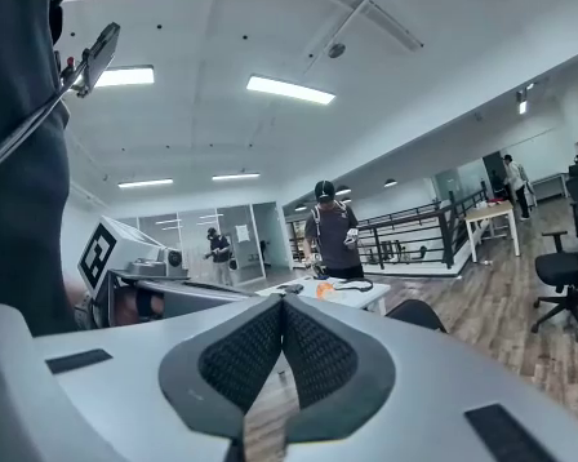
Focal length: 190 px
Checking the surface at <139, 58> against the surface at <427, 71>, the one with less depth is the surface at <139, 58>.
Of the surface at <426, 39> and the surface at <369, 140>, the more distant from the viewpoint is the surface at <369, 140>.
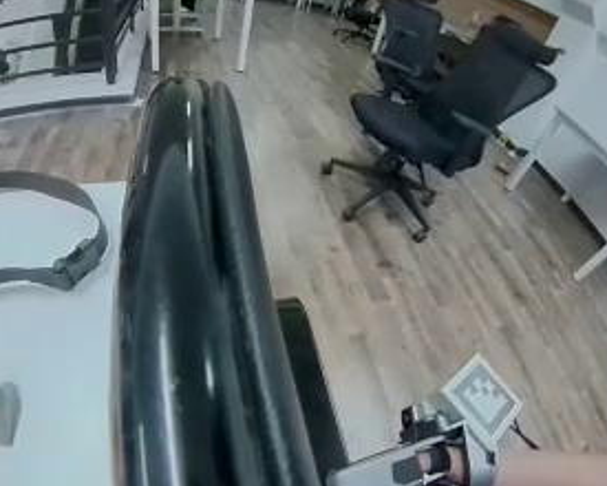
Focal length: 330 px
Checking the surface at <146, 325> against the surface at <36, 414>, the one with less depth is the surface at <146, 325>.
Of the surface at <458, 135> and the surface at <7, 328>, the more distant from the viewpoint is the surface at <458, 135>.
